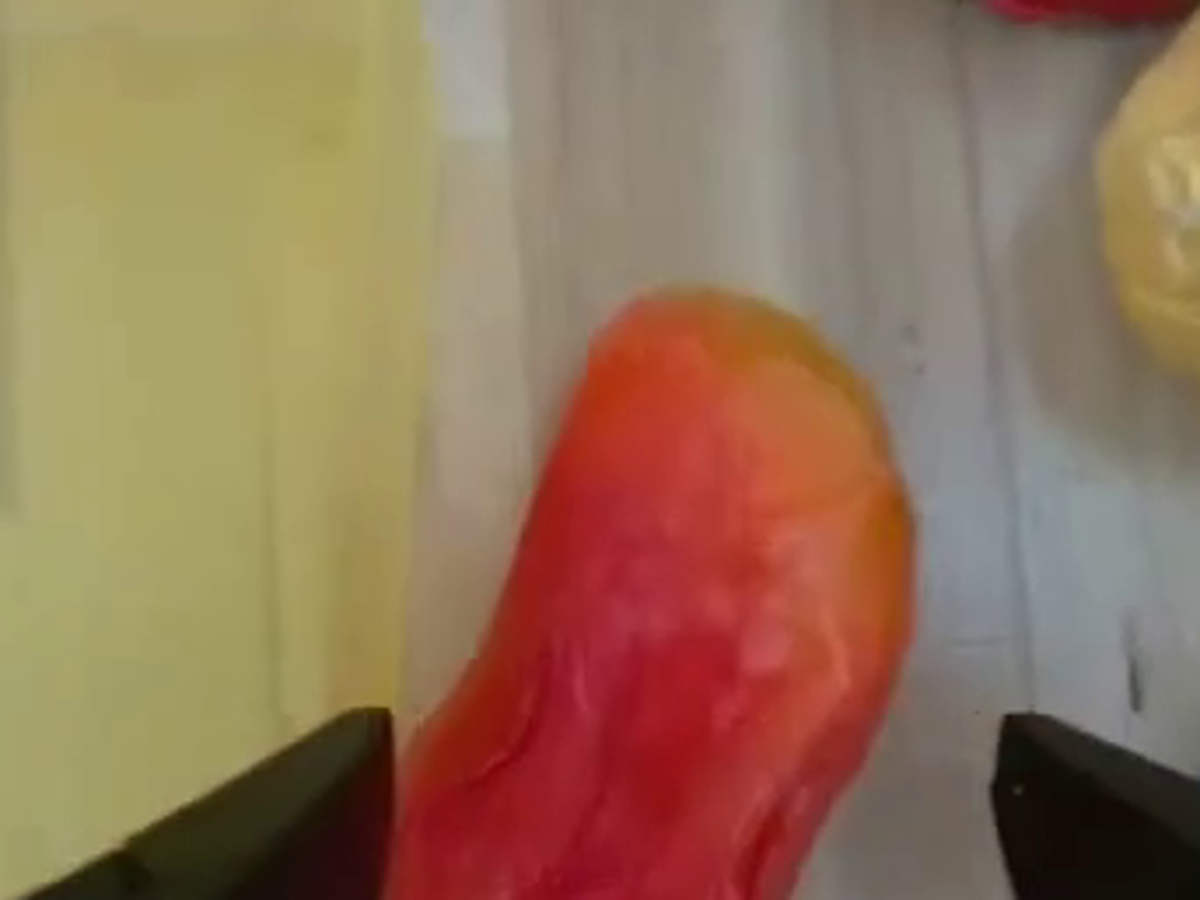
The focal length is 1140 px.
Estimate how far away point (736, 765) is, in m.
0.13
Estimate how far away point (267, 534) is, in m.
0.19
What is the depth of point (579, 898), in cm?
12.8
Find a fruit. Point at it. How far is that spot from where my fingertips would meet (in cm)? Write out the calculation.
Where the fingertips would meet: pixel (699, 756), depth ≈ 10.9 cm
Fruit: pixel (638, 751), depth ≈ 12.8 cm
Ahead = object depth − fingertip depth = 12.8 − 10.9 = 1.9 cm
Right of the fingertips ≈ -0.5 cm
Down from the fingertips ≈ 0.3 cm
Straight-line distance = √(ahead² + right² + down²) = √(1.9² + (-0.5)² + 0.3²) = 2.0 cm
